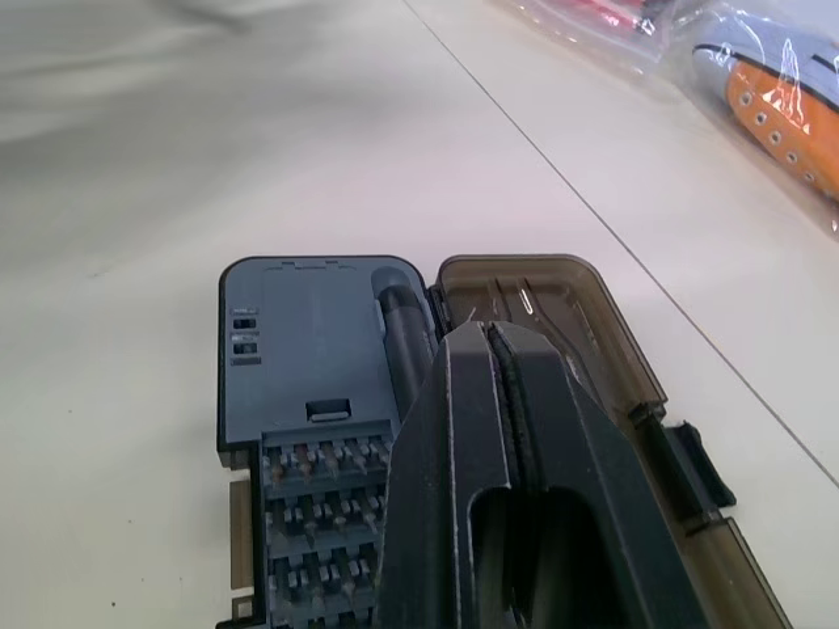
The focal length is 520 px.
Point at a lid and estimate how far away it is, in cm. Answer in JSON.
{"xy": [551, 308], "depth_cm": 23.6}
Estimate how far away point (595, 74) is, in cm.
44.3
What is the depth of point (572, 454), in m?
0.061
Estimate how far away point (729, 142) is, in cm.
40.2
